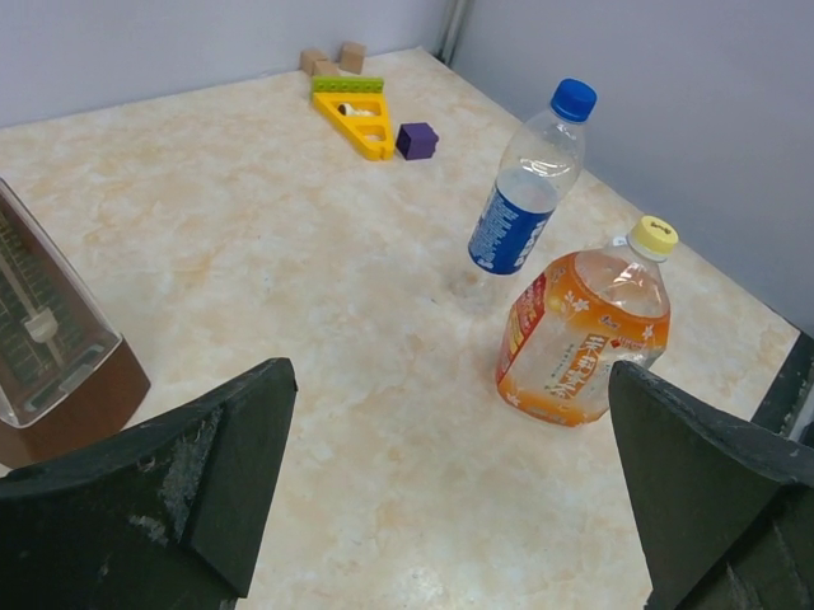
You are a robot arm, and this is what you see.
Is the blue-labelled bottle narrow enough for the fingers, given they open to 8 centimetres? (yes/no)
yes
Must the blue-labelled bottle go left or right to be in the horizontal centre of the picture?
left
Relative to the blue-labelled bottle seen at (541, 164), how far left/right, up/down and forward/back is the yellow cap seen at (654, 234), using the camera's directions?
right by 6.8 centimetres / down by 6.0 centimetres / back by 5.1 centimetres
